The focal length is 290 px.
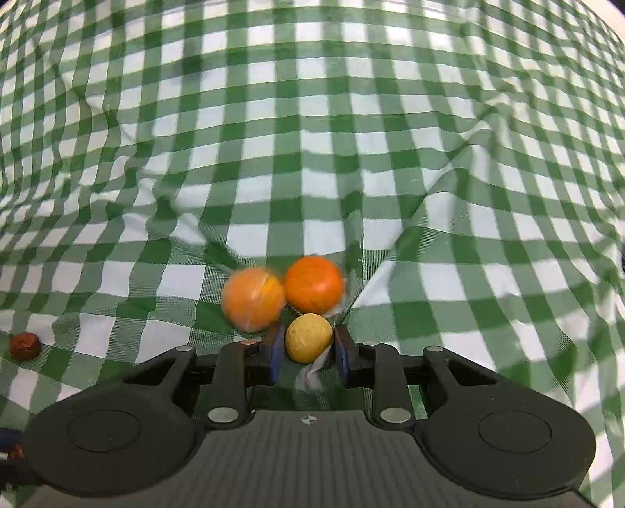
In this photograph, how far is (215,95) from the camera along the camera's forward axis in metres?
0.31

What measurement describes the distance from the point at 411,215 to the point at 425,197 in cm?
2.1

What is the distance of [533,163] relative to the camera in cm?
26.1

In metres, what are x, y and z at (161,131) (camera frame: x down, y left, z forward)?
(-0.163, 0.189, 0.309)

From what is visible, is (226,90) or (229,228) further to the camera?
(226,90)

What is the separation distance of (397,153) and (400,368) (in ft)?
0.78

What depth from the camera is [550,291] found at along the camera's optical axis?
0.18 m

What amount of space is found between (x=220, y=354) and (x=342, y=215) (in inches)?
6.87

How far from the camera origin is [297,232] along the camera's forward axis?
22.6 cm

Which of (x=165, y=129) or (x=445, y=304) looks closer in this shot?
(x=445, y=304)

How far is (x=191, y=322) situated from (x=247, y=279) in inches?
2.01

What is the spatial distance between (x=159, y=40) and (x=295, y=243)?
355 millimetres

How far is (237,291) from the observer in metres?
0.16

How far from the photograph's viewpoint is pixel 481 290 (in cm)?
19.0

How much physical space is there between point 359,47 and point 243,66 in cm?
14.8

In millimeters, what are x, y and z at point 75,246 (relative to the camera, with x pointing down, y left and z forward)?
(-13, 228, 216)

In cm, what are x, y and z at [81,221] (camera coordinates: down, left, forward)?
(-4.2, 24.6, 24.1)

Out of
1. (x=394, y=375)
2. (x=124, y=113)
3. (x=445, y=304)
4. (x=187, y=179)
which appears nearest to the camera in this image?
(x=394, y=375)

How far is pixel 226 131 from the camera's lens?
0.995ft

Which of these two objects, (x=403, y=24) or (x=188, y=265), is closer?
(x=188, y=265)

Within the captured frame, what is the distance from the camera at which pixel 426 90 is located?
294 mm

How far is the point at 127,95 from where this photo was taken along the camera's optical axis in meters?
0.29

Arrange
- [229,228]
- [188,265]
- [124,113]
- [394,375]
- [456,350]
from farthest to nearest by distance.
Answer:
[124,113] → [229,228] → [188,265] → [456,350] → [394,375]
